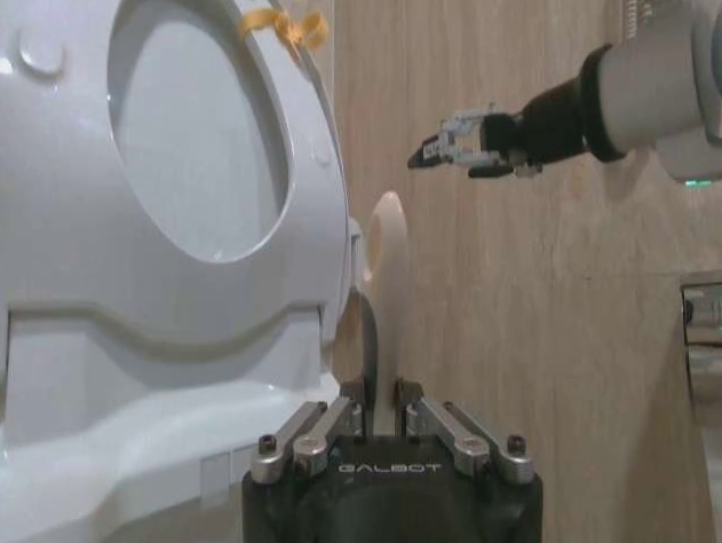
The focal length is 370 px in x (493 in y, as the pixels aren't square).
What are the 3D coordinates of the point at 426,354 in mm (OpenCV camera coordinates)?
(139, 132, 788)

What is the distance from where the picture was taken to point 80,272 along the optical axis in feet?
1.09

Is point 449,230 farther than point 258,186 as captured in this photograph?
Yes

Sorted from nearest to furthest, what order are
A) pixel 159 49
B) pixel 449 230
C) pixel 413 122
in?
pixel 159 49 < pixel 449 230 < pixel 413 122

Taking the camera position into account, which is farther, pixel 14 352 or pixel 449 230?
pixel 449 230

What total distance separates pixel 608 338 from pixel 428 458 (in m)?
0.56

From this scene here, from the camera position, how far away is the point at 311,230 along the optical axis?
0.49 meters

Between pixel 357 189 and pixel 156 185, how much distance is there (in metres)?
0.57

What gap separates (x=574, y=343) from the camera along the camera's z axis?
585mm

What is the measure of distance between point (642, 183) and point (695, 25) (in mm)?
340

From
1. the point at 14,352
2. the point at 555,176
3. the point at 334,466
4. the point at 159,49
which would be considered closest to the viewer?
the point at 334,466

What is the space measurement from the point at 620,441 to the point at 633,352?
10.2cm

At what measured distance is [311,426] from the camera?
14.4cm

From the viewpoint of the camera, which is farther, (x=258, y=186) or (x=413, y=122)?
(x=413, y=122)

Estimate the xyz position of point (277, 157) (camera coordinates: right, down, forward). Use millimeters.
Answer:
(-115, -118, 517)

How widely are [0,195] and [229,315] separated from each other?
20.8 cm

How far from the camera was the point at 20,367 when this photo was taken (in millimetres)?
316

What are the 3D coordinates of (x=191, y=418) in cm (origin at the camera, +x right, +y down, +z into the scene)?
(-18.3, 11.9, 40.3)

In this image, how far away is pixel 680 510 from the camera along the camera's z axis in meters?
0.49

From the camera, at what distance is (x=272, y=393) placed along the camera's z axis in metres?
0.48

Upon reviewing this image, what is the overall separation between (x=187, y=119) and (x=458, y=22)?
0.56 m

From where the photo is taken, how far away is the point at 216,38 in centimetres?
52.4

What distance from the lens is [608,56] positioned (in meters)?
0.28
